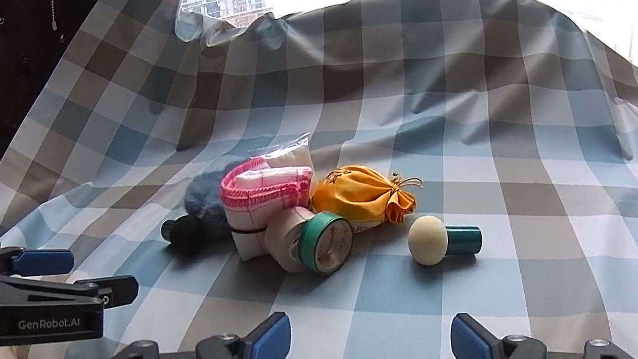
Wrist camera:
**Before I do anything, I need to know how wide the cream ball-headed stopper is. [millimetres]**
Approximately 31 mm.

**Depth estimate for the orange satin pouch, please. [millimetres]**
Approximately 317 mm.

